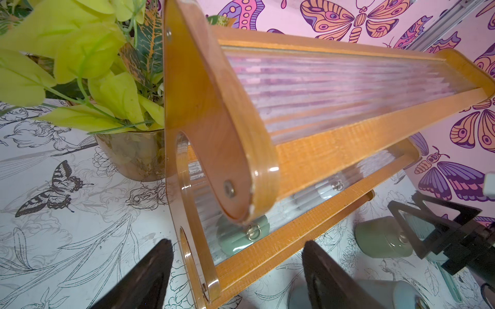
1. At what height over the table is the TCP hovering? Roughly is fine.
~10 in
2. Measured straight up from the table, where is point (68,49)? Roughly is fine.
~10 in
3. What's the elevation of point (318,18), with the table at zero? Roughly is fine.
~8 in
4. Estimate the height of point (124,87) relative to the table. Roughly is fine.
~8 in
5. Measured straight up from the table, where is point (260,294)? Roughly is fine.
~0 in
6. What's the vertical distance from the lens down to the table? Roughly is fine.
~14 in
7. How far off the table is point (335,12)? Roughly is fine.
~9 in
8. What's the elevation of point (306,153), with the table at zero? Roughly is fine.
~11 in
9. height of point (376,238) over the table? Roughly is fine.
~2 in
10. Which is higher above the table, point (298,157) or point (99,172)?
Point (298,157)
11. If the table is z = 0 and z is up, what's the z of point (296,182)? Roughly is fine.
~11 in
